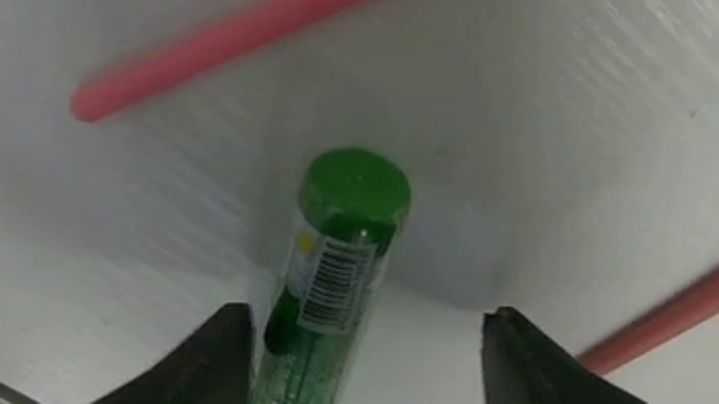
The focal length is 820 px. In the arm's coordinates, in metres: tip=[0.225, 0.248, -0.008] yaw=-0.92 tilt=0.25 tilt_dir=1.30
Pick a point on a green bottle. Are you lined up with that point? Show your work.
Green bottle: pixel (326, 303)
Going straight down, the gripper lands at: (366, 317)
Gap right in the image ≈ -0.006 m
Gap up in the image ≈ 0.008 m
Image right, in the arm's axes = (cos(yaw), sin(yaw)) = (cos(-0.92), sin(-0.92)) = (0.606, -0.796)
Image up, in the arm's axes = (-sin(yaw), cos(yaw)) = (0.796, 0.606)
Move = gap right · image right + gap up · image up = -0.006 · (0.606, -0.796) + 0.008 · (0.796, 0.606) = (0.003, 0.010) m
Goal = tip + move = (0.225, 0.248) + (0.003, 0.010) = (0.228, 0.258) m
Length of the move = √(0.003² + 0.010²) = 0.010 m
Lined up (within 0.02 m)? 0.010 < 0.02, so yes
